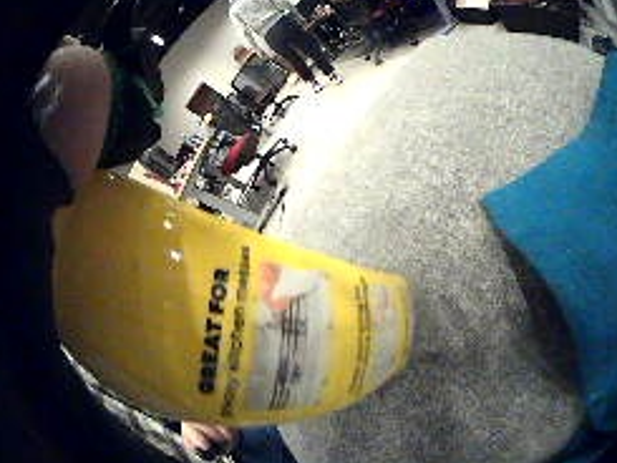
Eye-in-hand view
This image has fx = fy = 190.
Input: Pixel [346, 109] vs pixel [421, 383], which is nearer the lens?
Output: pixel [421, 383]
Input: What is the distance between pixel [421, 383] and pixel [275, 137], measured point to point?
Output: approx. 2798 millimeters
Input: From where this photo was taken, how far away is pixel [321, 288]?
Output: approx. 66 millimeters
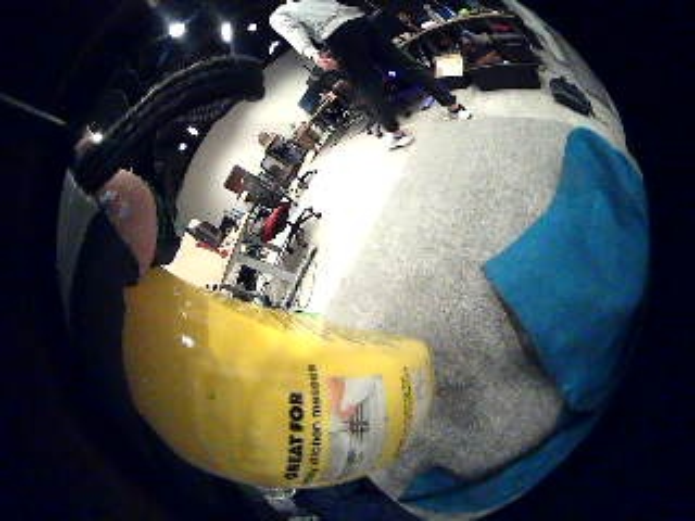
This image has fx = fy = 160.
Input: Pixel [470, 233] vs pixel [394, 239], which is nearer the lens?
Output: pixel [470, 233]
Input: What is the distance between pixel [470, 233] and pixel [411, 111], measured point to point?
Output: approx. 1896 millimeters
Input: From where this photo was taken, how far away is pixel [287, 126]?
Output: approx. 3887 millimeters
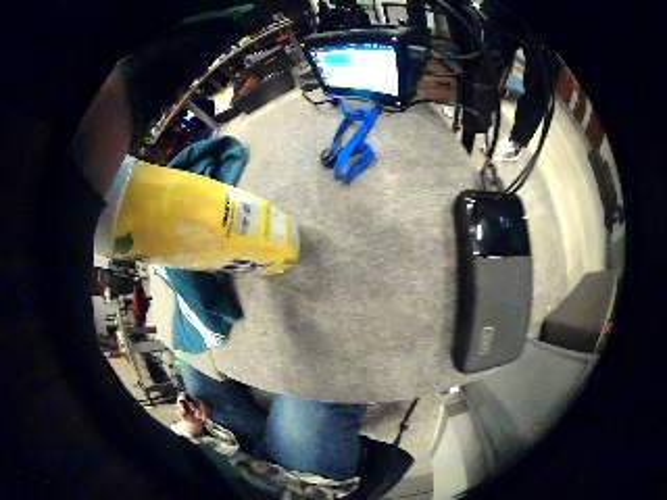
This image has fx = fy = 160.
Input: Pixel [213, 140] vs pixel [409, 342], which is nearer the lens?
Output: pixel [409, 342]
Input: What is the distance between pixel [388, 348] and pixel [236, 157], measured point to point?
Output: approx. 307 millimeters
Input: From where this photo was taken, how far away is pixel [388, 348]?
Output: approx. 114 millimeters
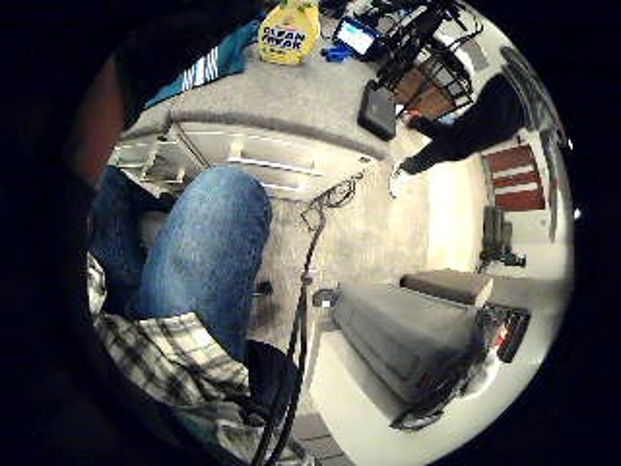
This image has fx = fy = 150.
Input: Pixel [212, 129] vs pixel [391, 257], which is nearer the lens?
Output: pixel [212, 129]
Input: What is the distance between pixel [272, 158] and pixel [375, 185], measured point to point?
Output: approx. 797 millimeters
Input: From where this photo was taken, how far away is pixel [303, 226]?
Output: approx. 748 millimeters
